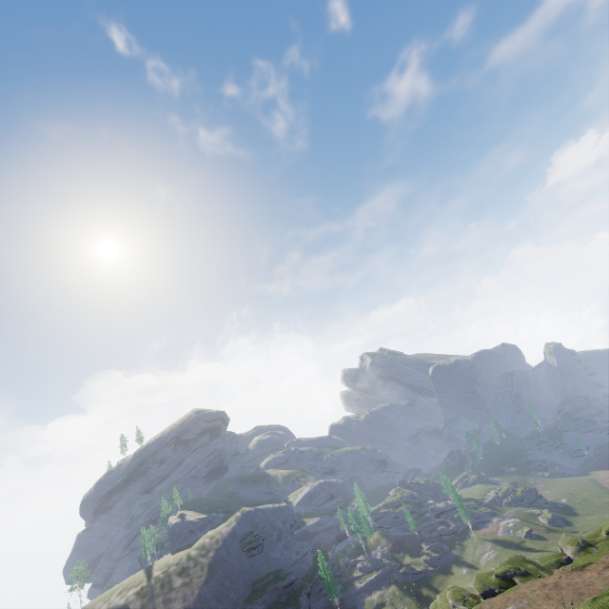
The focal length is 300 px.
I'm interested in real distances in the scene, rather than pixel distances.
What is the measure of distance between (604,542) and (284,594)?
2819 inches

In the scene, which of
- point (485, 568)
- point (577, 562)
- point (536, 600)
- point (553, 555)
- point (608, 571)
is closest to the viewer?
point (536, 600)

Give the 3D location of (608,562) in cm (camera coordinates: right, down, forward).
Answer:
(4212, 3579, 4219)

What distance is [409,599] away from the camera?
7788cm

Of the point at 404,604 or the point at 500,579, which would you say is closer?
the point at 500,579

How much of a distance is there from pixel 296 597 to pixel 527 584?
6113cm

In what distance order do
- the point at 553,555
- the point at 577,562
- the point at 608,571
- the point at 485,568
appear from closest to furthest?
the point at 608,571, the point at 577,562, the point at 553,555, the point at 485,568

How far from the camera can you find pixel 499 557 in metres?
77.8

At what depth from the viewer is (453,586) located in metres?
46.4

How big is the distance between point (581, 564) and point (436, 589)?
49.9 m

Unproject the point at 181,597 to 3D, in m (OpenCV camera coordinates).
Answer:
(-30.71, 72.91, 75.88)

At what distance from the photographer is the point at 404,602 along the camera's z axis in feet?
255

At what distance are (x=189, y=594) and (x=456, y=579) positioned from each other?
67.6 metres

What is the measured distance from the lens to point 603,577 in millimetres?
39500

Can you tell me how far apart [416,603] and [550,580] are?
52.3 meters

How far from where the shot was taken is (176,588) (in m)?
77.9

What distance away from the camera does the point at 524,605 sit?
38.0m

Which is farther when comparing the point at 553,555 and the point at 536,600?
the point at 553,555

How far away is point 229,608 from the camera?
76438 millimetres

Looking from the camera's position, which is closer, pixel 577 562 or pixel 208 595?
pixel 577 562

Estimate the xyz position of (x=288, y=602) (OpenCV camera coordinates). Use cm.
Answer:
(-397, 7550, 7706)

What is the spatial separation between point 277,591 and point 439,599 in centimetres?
5330

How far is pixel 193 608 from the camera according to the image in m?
73.7
